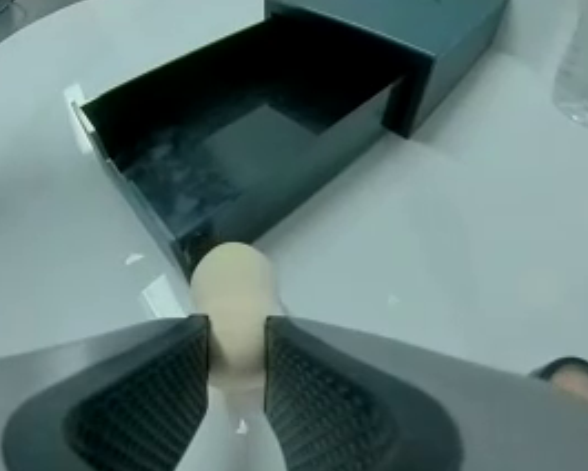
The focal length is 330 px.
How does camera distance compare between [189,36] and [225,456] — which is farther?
[189,36]

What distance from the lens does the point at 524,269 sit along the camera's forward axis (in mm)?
188

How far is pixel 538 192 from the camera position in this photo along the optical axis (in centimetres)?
22.0

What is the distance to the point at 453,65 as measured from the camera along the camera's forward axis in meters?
0.228

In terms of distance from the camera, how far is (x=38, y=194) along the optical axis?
192mm

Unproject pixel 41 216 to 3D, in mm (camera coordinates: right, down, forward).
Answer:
(-164, -5, 184)

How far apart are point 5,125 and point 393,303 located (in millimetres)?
340

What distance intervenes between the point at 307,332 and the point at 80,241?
0.493 feet

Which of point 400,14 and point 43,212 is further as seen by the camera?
point 400,14

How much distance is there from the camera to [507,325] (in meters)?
0.171

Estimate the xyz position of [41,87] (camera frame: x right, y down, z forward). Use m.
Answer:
(-0.257, -0.140, 0.258)

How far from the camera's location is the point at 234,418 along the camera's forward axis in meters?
0.143

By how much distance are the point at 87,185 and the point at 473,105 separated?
1.052 ft

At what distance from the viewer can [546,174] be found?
0.757 ft

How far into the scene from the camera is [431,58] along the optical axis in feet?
0.606

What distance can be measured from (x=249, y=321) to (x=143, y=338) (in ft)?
0.131

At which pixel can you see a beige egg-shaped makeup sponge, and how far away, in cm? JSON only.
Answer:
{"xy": [234, 298], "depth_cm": 12.5}
